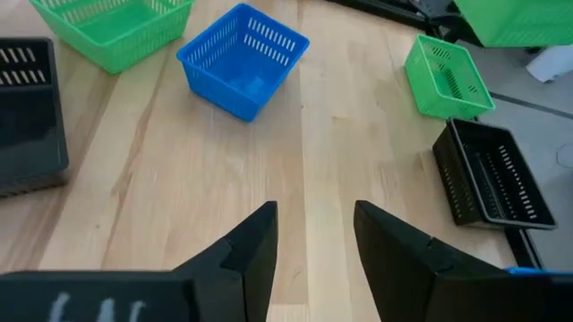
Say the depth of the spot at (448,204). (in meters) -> 0.400 m
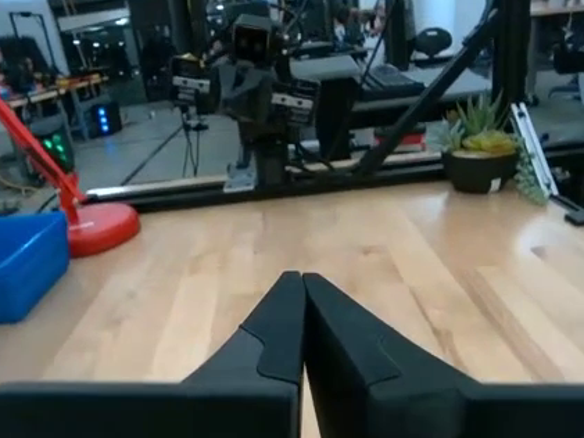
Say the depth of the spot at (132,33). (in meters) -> 4.569 m
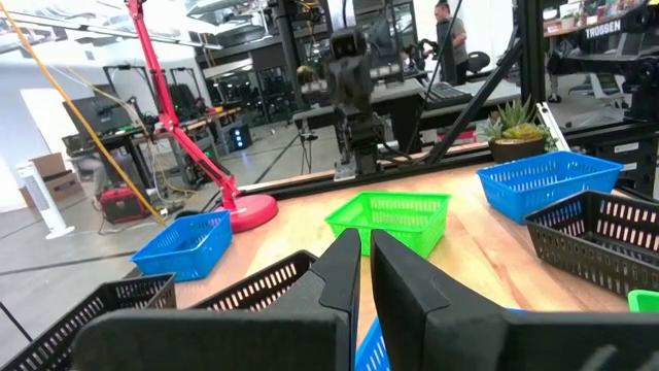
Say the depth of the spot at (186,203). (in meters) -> 3.910 m
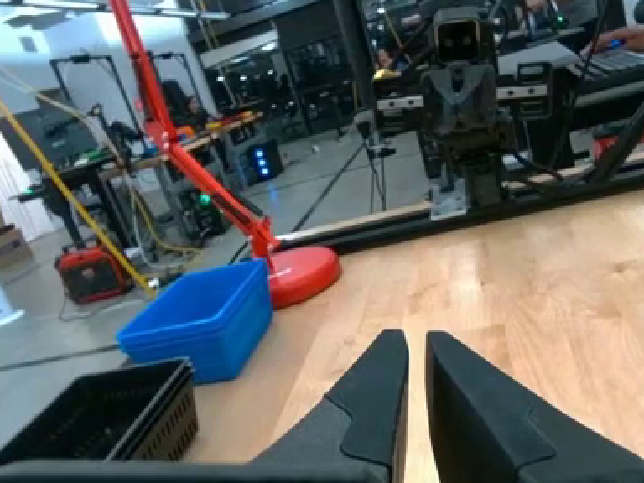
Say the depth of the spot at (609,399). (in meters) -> 0.336 m
